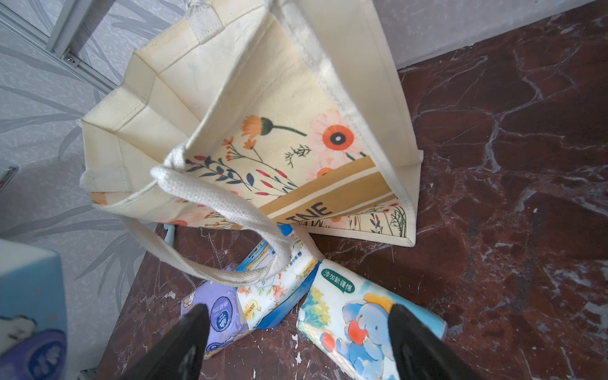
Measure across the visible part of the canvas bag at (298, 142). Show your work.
Physical span ≈ 39.8 cm
Edge pixels: (84, 142), (415, 142)
Span in pixels = 415 - 84 = 331 px
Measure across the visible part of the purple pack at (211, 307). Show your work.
Physical span ≈ 10.6 cm
Edge pixels: (200, 286), (230, 343)
Span in pixels = √((230 - 200)² + (343 - 286)²) = 64 px
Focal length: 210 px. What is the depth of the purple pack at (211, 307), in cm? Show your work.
Depth = focal length · physical span / span in pixels = 210 · 10.6 / 64 = 34.8 cm
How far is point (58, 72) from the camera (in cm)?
59.0
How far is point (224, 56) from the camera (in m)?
0.315
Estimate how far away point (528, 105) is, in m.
0.279
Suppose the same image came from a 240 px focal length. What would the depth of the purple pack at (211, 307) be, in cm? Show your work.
Depth = focal length · physical span / span in pixels = 240 · 10.6 / 64 = 39.8 cm
